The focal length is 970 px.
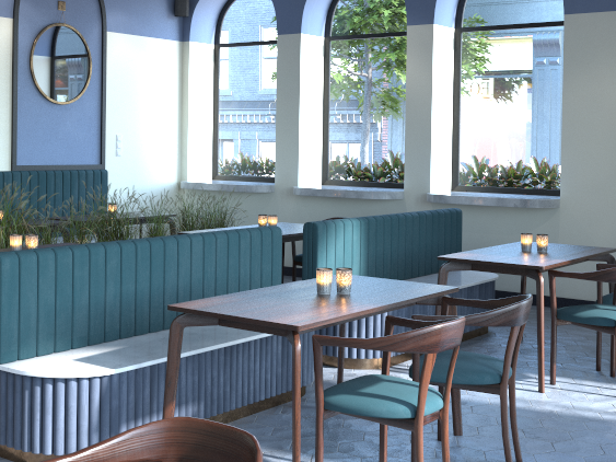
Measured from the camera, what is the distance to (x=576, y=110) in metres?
9.00

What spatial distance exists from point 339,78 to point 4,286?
23.4 feet

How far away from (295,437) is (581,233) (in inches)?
228

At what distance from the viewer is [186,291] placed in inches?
211

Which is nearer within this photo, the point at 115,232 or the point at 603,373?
the point at 603,373

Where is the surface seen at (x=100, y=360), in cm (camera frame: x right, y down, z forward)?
(-96, 60, 448)

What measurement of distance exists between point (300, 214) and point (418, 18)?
248cm

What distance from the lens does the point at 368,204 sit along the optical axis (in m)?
10.3

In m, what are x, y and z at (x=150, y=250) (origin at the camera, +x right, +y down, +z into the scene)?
(-0.83, 0.10, 5.10)

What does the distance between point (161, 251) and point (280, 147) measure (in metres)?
5.77

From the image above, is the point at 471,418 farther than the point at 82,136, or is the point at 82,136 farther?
the point at 82,136

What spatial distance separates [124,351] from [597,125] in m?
5.67

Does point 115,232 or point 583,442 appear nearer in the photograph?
point 583,442

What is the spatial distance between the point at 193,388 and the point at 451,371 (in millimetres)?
1416

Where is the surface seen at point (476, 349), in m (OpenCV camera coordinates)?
(1.21, 0.85, 7.24)

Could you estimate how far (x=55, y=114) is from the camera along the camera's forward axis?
9934 mm

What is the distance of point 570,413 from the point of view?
5624 millimetres

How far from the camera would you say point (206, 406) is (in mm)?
4930

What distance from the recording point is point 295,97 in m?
10.7

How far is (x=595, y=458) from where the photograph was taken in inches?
191

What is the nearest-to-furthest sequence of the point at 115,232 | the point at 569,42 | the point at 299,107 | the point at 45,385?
the point at 45,385 → the point at 115,232 → the point at 569,42 → the point at 299,107

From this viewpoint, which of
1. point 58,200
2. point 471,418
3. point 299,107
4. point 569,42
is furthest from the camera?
point 299,107

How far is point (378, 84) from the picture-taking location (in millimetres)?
10658
